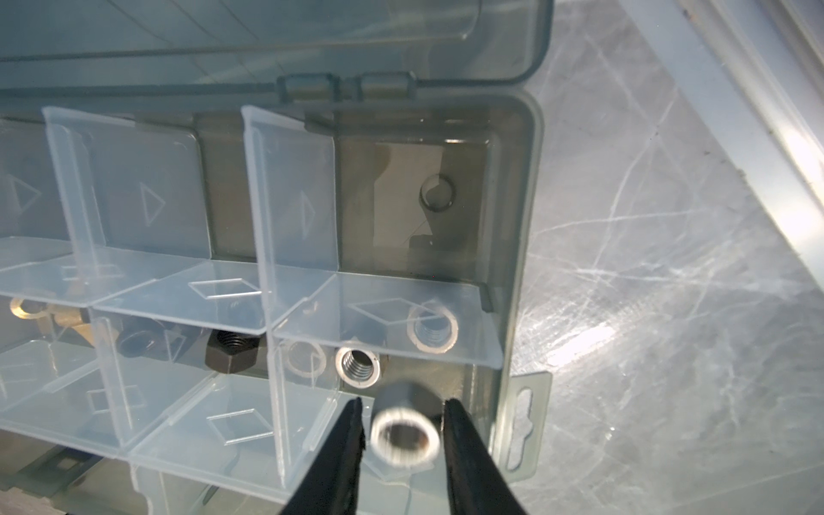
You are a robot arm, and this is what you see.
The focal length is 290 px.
(1) Along the image's horizontal, which way should someone push the black nut at x=232, y=350 to move it toward the blurred silver nut at x=404, y=438, right or left?
1. right
2. left
Solution: 1
(2) Interpolating halfway from the black nut at x=232, y=350 toward the blurred silver nut at x=404, y=438, is the new point to the right or left of where you started?
1. right
2. left
Solution: 1
